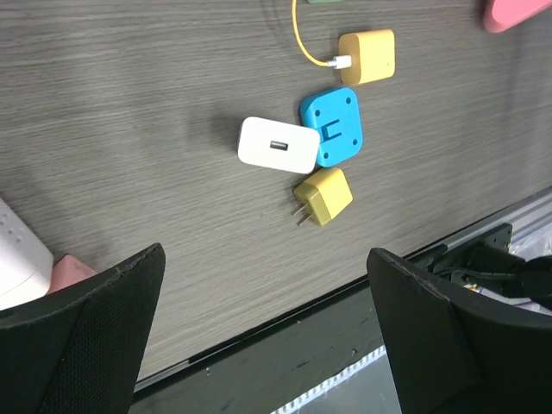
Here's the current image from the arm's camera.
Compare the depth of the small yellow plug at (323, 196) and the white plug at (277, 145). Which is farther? The small yellow plug
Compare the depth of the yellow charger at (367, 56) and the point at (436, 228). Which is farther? The point at (436, 228)
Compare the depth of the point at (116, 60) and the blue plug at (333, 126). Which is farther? The blue plug at (333, 126)
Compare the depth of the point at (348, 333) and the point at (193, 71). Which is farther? The point at (348, 333)
